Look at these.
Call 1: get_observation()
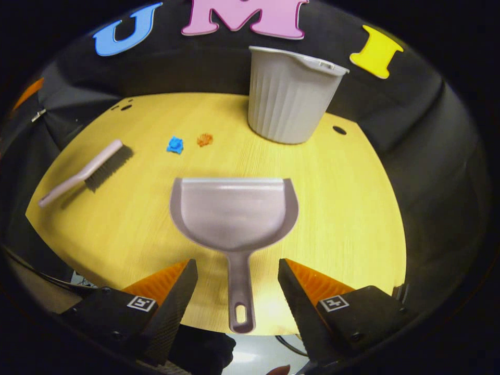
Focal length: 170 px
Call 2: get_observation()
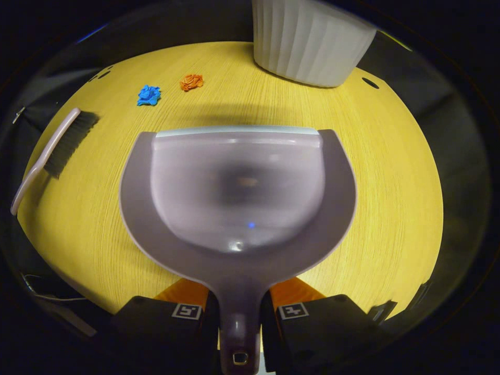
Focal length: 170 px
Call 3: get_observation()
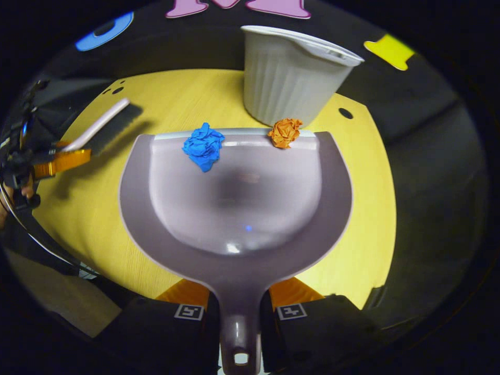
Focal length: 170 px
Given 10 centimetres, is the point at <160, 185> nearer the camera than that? No
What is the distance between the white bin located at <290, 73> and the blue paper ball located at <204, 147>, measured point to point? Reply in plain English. The 3D distance between the white bin located at <290, 73> and the blue paper ball located at <204, 147> comes to 18.4 centimetres.
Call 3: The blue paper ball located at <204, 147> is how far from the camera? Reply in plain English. The blue paper ball located at <204, 147> lies at roughly 17.0 centimetres from the camera.
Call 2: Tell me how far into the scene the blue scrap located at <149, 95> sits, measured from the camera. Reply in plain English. The blue scrap located at <149, 95> sits 18.9 centimetres from the camera.
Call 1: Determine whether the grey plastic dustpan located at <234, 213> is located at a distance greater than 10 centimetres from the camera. Yes
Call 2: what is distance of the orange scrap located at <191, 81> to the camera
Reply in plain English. Along the camera's viewing axis, the orange scrap located at <191, 81> is 20.3 centimetres out.
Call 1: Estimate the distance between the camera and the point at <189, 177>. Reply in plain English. The picture puts the point at <189, 177> at a depth of 29.6 centimetres.
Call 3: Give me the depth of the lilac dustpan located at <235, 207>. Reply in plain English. From the lens, the lilac dustpan located at <235, 207> is about 17.1 centimetres away.
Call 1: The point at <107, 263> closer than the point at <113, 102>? Yes
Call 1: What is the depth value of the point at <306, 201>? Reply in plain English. Seen from the camera, the point at <306, 201> lies at a depth of 31.2 centimetres.
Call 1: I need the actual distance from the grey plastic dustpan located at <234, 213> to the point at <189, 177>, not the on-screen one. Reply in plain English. Measured in 3D, the distance from the grey plastic dustpan located at <234, 213> to the point at <189, 177> is 11.3 centimetres.
